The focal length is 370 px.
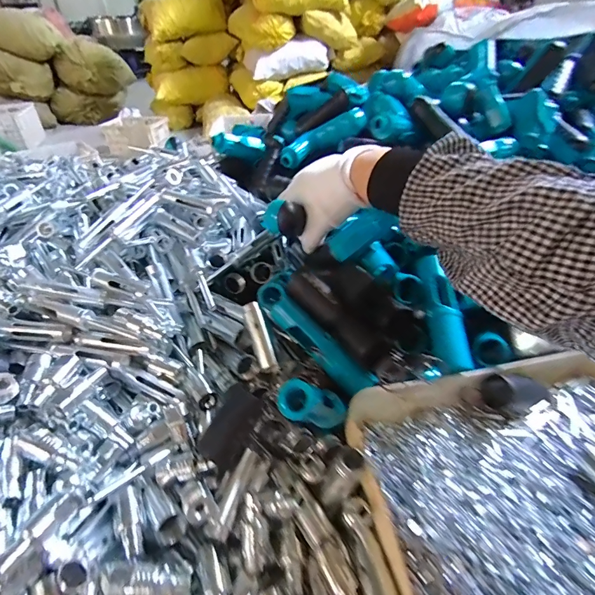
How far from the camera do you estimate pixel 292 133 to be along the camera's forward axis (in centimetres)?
64.7

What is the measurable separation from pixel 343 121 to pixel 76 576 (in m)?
0.599

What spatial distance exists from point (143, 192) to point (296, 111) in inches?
13.21

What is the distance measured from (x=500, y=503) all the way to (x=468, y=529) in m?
0.042

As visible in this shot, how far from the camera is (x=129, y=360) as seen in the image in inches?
14.08

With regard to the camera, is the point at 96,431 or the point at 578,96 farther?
the point at 578,96

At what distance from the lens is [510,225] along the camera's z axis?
0.240m

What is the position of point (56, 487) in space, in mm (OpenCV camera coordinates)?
(-183, 144, 283)

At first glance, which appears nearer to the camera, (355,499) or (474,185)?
(474,185)

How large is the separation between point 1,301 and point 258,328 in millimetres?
249

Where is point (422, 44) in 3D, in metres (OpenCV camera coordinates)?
(0.250, -0.506, 0.746)

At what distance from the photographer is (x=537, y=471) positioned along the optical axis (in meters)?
0.325

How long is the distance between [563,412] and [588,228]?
0.909ft

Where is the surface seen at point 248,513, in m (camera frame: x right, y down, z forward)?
(-0.038, 0.168, 0.290)

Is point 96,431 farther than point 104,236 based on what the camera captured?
No

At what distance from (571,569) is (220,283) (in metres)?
0.386

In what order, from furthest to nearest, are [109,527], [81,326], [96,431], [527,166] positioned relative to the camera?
[81,326]
[96,431]
[109,527]
[527,166]

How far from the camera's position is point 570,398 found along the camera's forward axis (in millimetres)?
403

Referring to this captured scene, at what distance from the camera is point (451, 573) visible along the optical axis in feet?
0.843

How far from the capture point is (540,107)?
1.810 feet

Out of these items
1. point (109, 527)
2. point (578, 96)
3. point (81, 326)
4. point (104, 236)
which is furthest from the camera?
point (578, 96)

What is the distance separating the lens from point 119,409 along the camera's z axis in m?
0.367

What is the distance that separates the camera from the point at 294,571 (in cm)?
28.2
